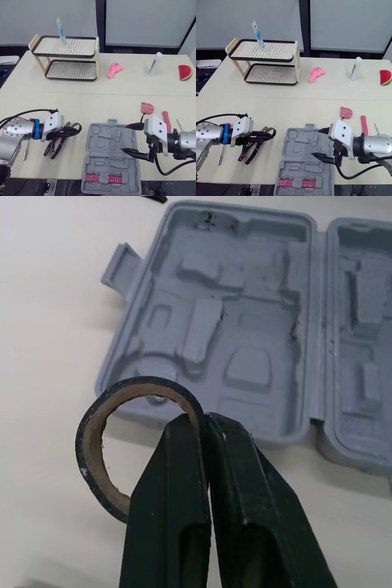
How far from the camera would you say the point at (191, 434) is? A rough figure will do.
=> 8cm, roughly.
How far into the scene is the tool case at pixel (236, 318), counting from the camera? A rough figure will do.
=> The camera is 23cm from the tool case at pixel (236, 318).
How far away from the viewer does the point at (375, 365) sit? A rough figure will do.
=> 20cm or so.
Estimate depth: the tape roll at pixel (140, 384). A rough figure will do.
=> The camera is 9cm from the tape roll at pixel (140, 384).
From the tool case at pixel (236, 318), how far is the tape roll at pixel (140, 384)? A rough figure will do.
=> Best guess: 15cm.
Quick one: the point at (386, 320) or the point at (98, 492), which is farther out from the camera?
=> The point at (386, 320), I'd say.
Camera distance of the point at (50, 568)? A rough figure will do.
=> The depth is 15cm.
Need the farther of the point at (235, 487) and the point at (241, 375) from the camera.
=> That's the point at (241, 375).
